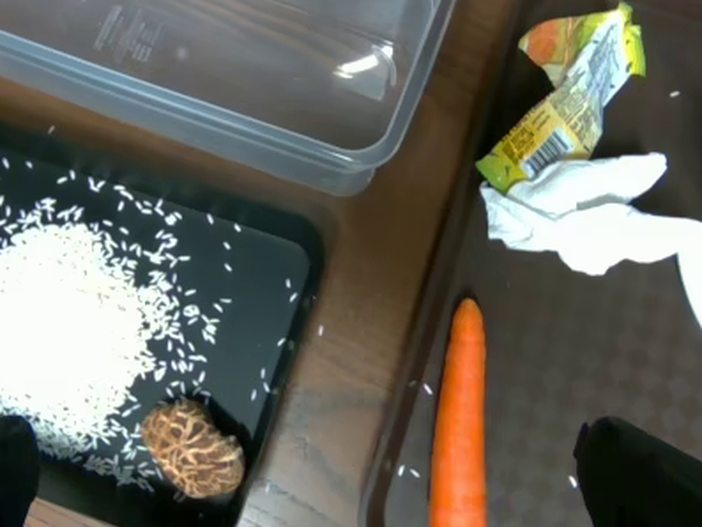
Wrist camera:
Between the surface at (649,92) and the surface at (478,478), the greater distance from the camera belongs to the surface at (649,92).
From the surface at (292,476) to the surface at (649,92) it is 33.1 cm.
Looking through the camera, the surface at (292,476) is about 33.5 cm away.
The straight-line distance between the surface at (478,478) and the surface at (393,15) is 27.4 cm.
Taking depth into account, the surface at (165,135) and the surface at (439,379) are 23.0 cm apart.
